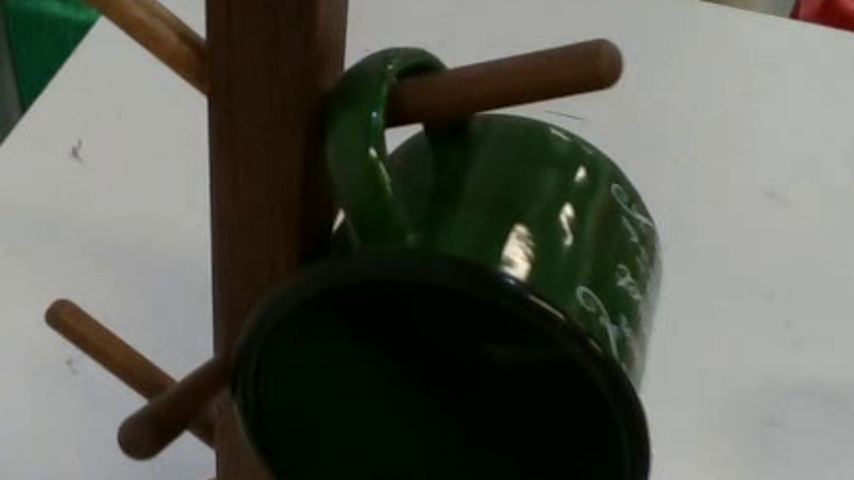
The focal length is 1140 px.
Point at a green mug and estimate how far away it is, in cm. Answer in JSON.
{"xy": [458, 357], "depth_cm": 31.4}
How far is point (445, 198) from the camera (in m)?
0.241
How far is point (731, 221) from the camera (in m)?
0.662
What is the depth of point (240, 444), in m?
0.321
